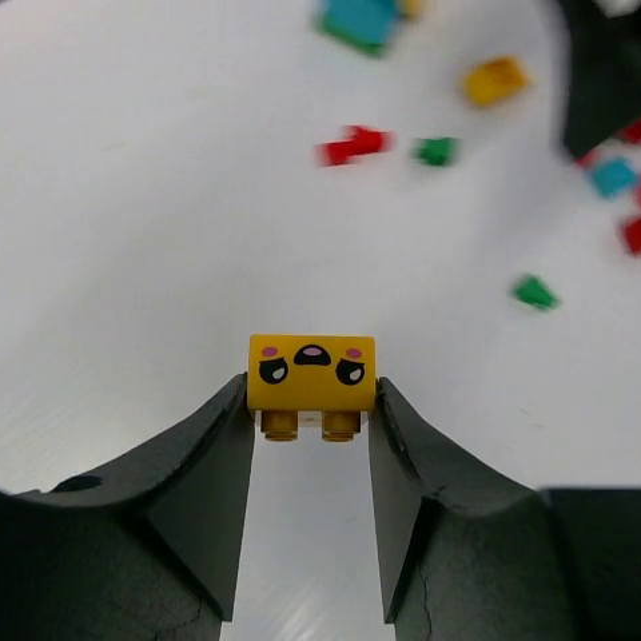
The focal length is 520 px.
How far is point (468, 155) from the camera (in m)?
0.455
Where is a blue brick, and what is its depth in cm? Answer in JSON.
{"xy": [612, 176], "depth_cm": 46.4}
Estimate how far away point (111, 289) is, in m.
0.355
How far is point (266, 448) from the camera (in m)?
0.351
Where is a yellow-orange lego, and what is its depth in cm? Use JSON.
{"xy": [500, 79], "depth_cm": 46.4}
